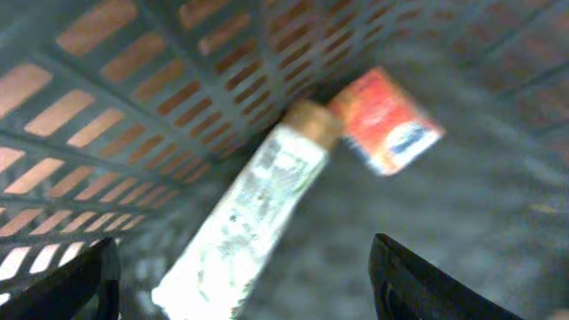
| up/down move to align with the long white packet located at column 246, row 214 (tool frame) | 9 centimeters down. |
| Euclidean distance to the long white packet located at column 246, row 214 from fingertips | 16 centimeters. |
